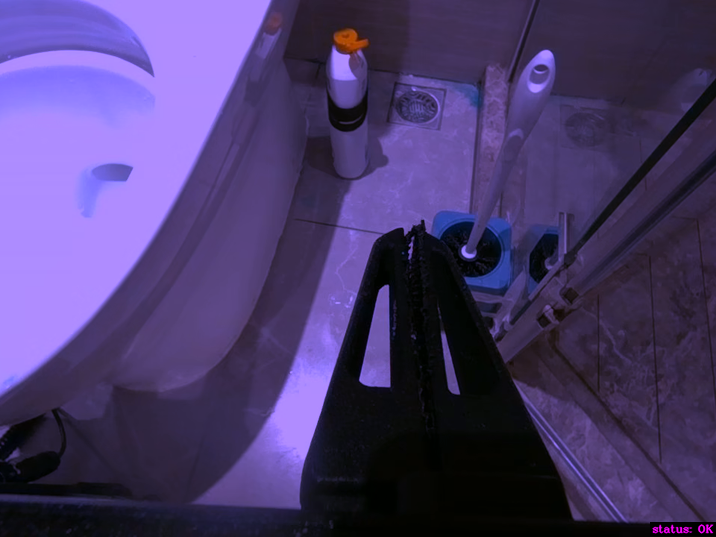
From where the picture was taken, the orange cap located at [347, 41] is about 592 millimeters away.
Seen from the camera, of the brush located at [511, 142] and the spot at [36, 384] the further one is the brush located at [511, 142].
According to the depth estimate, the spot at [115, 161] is 586 millimeters from the camera.
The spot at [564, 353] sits 677 millimeters from the camera.
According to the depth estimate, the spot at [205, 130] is 382 millimeters from the camera.
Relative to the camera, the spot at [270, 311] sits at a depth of 734 millimeters.
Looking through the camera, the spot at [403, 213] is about 806 millimeters away.
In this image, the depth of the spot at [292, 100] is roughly 757 millimeters.
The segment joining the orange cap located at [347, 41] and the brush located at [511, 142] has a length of 285 millimeters.
